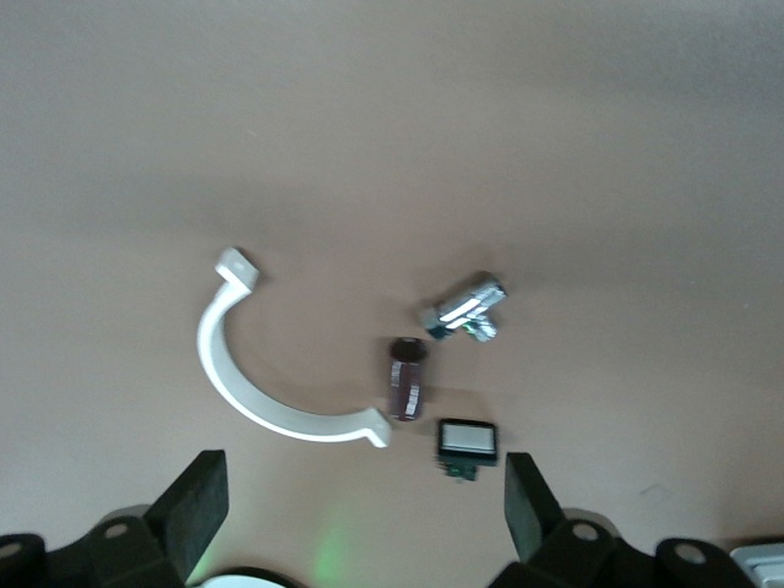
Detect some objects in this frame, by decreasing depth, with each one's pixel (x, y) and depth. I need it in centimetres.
dark cylindrical capacitor: [408, 355]; 34.5 cm
white curved plastic handle: [240, 276]; 32.9 cm
silver metal object: [467, 310]; 31.6 cm

